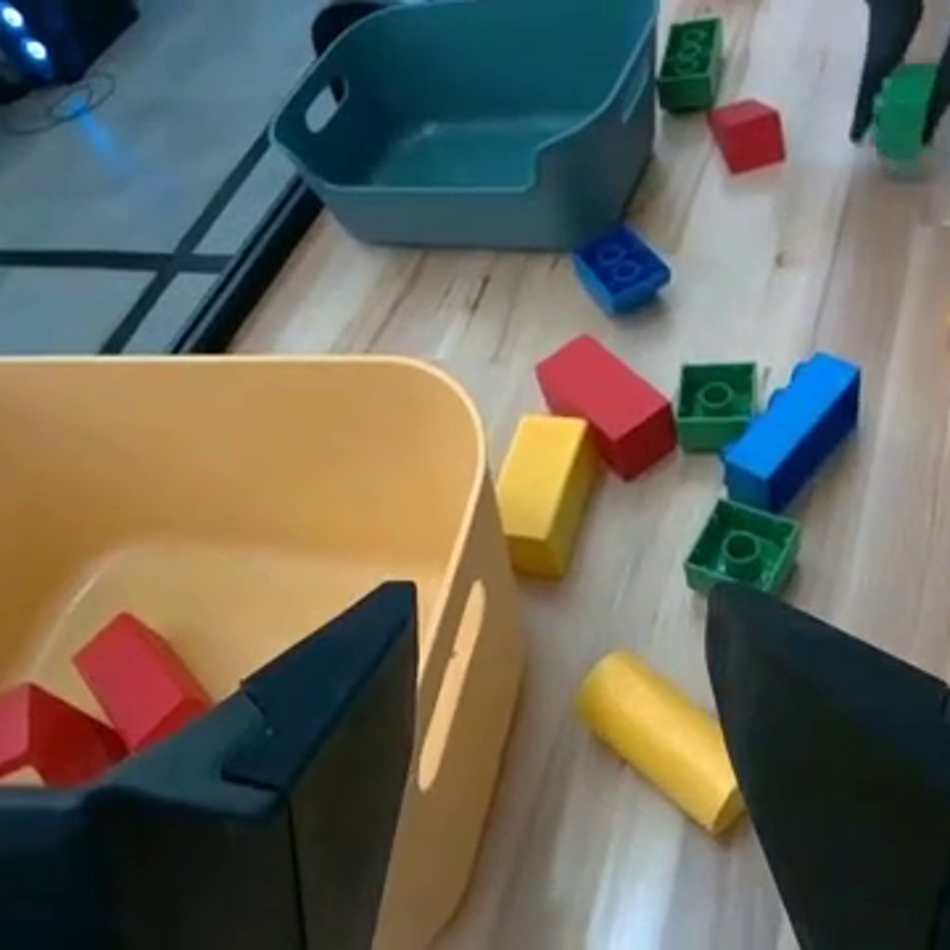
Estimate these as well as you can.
If someone looked at this image through the back of the sheet, on which side of the red block at (595, 391) would they see the blue brick at (777, 457), left or right?
left
If the image is revealed gradually from the bottom up, which of the red block at (595, 391) or the yellow cylinder block at (642, 716) appears first?
the yellow cylinder block
Relative to the yellow bin at (201, 492), is steering to the left a move away from or toward it?
toward
If a spotlight sweeping sideways lit the red block at (595, 391) first and then the blue brick at (777, 457), which way was it moving, left or right?
right
Does a leftward nudge carry the yellow cylinder block at (642, 716) away from the centre or toward the centre of the image?
toward the centre
